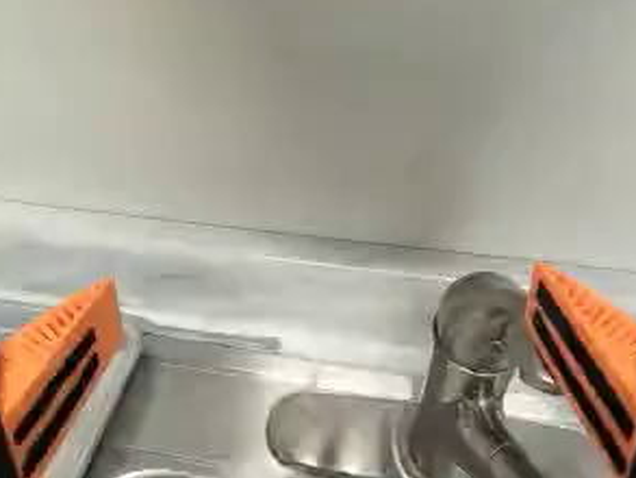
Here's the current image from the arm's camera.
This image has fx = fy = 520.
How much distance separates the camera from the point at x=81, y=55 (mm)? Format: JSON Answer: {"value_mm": 321}
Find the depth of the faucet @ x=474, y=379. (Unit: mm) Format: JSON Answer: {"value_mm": 280}
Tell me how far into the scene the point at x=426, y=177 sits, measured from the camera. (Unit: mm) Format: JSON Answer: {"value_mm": 351}
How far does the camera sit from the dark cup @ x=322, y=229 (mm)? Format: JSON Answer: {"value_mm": null}
